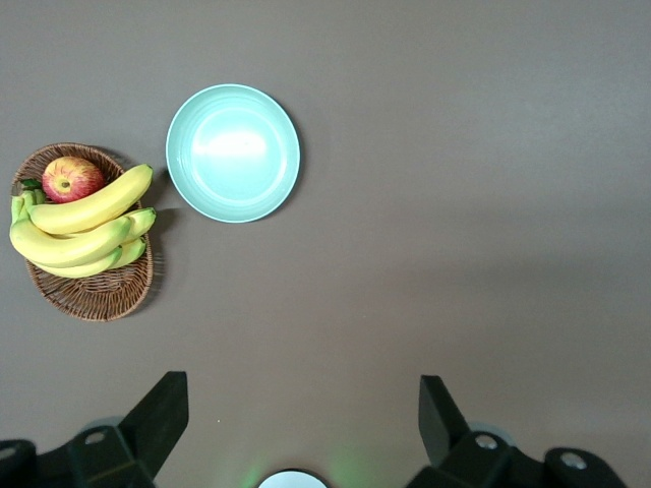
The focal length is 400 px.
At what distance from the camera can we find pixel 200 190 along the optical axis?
599 mm

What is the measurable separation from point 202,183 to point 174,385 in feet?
1.654

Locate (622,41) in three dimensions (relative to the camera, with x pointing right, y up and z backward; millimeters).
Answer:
(407, 288, -544)

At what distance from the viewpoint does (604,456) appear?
2.231ft

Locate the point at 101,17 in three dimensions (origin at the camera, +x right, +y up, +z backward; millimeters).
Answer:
(-329, 334, -566)

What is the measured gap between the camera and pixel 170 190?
0.614 metres

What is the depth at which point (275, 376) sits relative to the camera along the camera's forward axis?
26.63 inches

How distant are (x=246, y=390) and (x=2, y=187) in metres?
0.517

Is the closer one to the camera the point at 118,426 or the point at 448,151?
the point at 118,426

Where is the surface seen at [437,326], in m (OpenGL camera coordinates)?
(0.179, -0.128, -0.644)

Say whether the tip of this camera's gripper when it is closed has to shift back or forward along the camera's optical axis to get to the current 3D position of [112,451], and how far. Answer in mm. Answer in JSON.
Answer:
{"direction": "back", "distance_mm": 64}

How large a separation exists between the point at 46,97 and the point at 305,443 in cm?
70.6

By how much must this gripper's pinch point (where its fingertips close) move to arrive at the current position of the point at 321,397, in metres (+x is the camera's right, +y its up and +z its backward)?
(-0.001, -0.195, -0.517)

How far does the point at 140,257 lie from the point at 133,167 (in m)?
0.141

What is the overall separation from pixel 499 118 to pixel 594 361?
0.428 metres

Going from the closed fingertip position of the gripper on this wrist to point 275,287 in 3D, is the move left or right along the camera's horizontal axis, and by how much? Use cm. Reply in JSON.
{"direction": "left", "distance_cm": 7.7}

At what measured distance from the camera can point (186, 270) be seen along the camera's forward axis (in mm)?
642

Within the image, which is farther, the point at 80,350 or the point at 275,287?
the point at 80,350

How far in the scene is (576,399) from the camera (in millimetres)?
661

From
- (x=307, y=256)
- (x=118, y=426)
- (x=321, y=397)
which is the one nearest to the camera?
(x=118, y=426)

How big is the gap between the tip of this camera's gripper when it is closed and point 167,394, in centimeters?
5.6

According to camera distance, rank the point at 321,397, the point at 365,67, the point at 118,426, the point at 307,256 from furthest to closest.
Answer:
1. the point at 321,397
2. the point at 307,256
3. the point at 365,67
4. the point at 118,426

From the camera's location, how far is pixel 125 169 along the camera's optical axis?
61.0 cm

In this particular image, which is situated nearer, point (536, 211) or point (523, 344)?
point (536, 211)

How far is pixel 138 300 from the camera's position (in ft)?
2.030

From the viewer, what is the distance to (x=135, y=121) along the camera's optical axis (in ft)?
1.948

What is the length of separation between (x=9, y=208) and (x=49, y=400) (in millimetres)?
348
